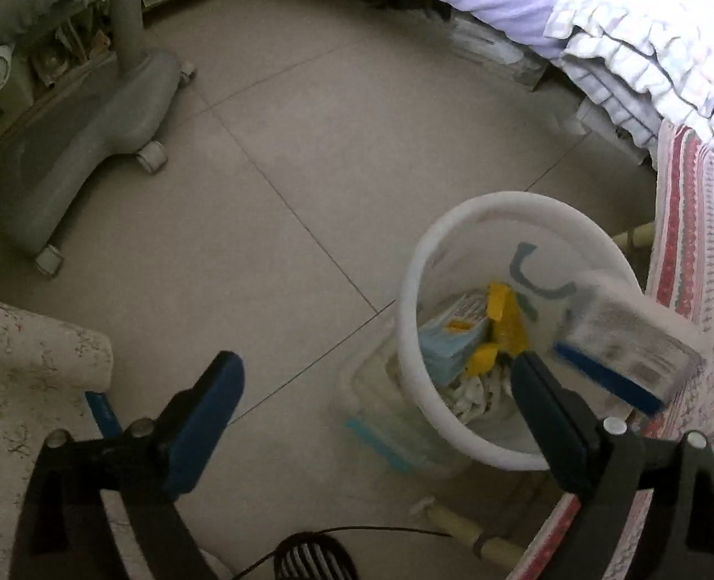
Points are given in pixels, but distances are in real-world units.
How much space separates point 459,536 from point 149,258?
2.022 feet

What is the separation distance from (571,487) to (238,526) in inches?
19.40

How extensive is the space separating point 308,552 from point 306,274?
1.360 feet

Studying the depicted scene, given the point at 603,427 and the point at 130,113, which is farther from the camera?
the point at 130,113

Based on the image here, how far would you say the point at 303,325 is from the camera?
1.618ft

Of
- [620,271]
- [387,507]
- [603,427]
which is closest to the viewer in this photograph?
[603,427]

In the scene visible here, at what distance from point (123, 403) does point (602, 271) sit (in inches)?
25.12

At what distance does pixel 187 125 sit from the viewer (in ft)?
2.030

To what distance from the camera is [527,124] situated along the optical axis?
25.67 inches

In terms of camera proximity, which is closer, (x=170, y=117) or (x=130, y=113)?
(x=130, y=113)

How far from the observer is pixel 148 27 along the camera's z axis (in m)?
0.811

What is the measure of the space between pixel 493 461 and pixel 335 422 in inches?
12.52

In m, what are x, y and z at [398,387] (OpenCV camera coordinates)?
(0.041, 0.100, 0.336)

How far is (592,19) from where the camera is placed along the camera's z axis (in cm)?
26.1

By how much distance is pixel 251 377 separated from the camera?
46.6cm

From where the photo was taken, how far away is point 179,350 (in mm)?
472

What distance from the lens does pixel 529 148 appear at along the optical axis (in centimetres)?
62.6

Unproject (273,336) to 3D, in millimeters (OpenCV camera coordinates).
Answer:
(-122, 68, 487)

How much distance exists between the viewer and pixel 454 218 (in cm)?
20.9

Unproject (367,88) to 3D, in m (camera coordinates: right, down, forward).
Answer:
(0.018, -0.443, 0.665)

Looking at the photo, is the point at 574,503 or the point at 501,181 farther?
the point at 501,181

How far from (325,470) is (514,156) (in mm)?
667

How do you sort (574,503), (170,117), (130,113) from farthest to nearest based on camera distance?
(170,117)
(130,113)
(574,503)
